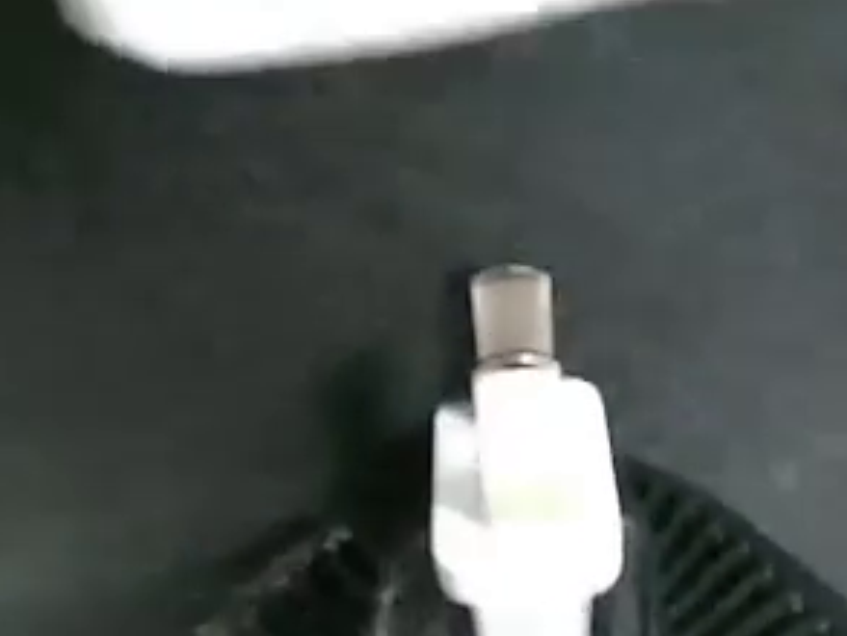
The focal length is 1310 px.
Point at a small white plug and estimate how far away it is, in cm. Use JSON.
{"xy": [524, 478], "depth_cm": 10.6}
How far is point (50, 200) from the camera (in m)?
0.090
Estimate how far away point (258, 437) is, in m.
0.106
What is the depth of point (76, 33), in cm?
8.7
